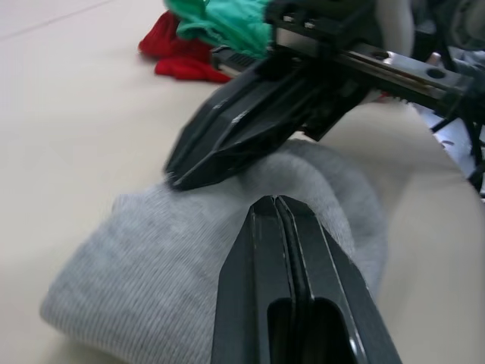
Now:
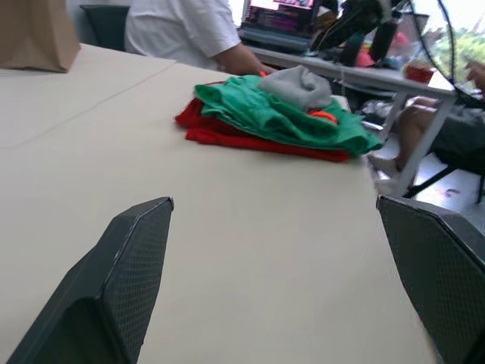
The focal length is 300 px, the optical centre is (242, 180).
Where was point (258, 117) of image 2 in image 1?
[262, 35]
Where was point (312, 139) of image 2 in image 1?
hidden
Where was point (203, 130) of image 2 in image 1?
[181, 60]
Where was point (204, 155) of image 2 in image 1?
[184, 94]
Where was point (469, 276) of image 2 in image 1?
on the gripper
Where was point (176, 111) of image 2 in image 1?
[141, 38]
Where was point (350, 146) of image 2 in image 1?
hidden
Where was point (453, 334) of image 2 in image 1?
on the gripper
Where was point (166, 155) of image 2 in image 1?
[125, 94]
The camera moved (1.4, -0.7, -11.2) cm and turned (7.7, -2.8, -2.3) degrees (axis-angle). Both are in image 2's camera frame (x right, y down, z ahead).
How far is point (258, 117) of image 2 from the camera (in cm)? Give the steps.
Same point in image 1: (262, 35)
Lens distortion: small
Without the rotation = (262, 35) rotated by (-7.7, 2.8, 2.3) degrees = (280, 83)
Disparity in y = 83 - 117 = -34 px
Pixels from centre = 83 - 180 = -97 px
Depth = (focal length * move down - pixels from centre * move ahead) / disparity = (300 * (-0.7) - (-97) * (-11.2)) / (-34) = (-210 - 1086.4) / (-34) = -1296.4 / (-34) = 38.1 cm
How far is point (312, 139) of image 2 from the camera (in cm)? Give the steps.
Same point in image 1: hidden, so can't triangulate
Depth by eye: about 38.9 cm
